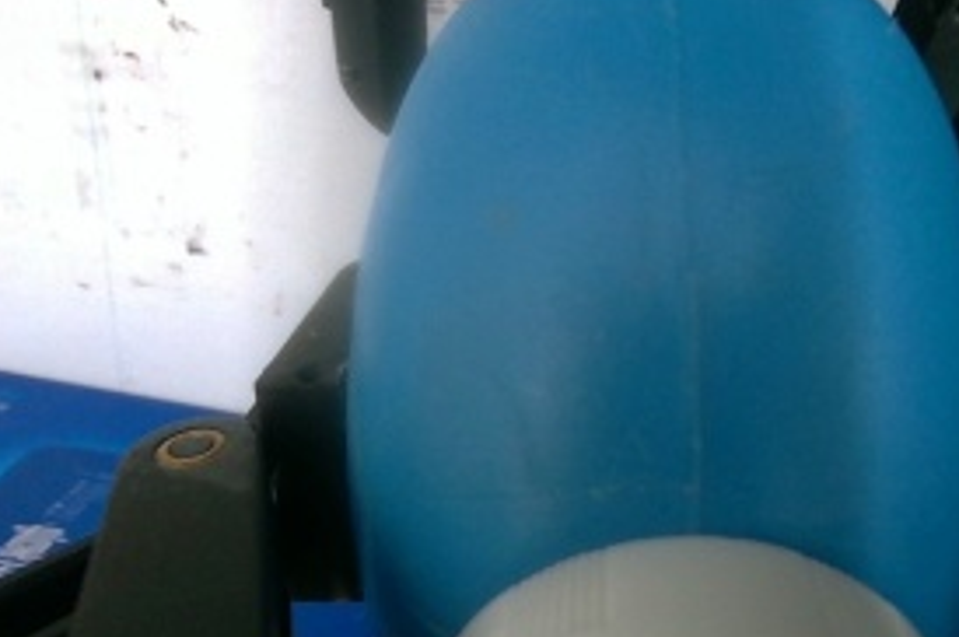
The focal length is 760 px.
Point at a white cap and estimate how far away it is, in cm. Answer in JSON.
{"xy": [677, 617], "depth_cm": 5.3}
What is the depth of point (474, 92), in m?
0.072
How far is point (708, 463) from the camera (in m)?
0.062
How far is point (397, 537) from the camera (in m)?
0.068
